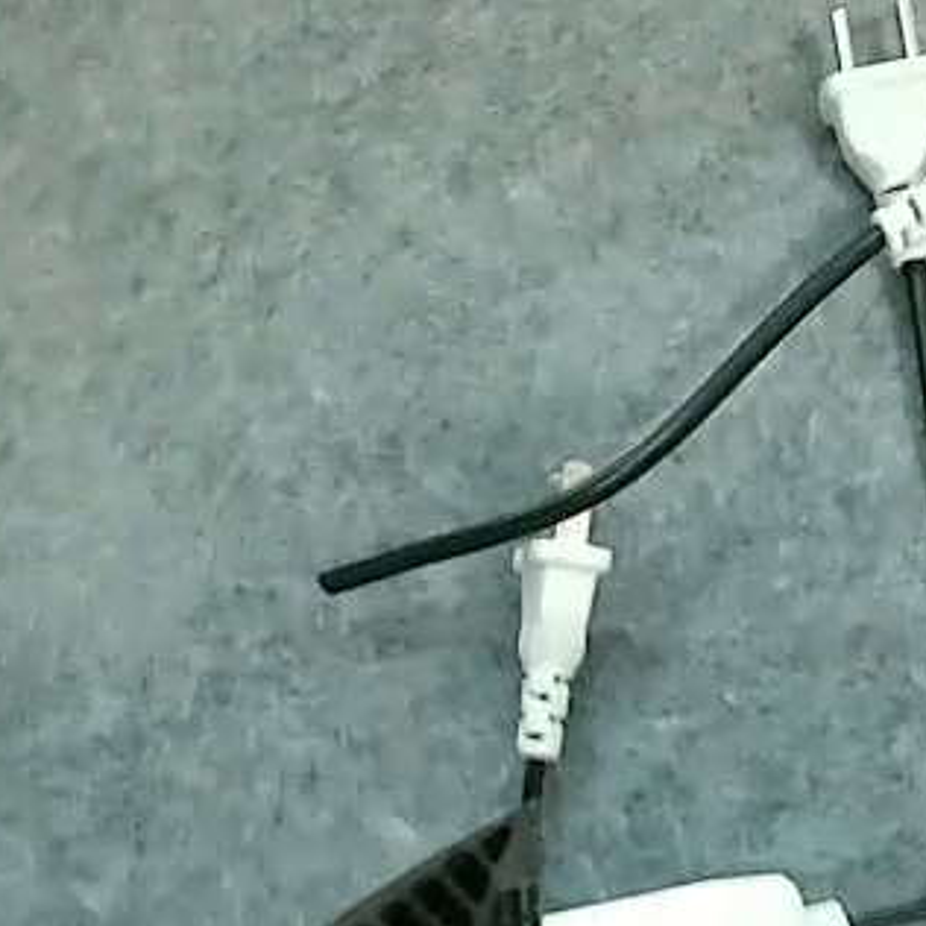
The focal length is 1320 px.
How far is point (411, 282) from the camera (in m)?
0.27
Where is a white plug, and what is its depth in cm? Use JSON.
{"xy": [880, 109], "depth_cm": 25.0}
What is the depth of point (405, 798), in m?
0.25
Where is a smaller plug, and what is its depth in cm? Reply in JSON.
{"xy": [561, 564], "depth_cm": 23.3}
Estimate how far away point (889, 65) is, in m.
0.25
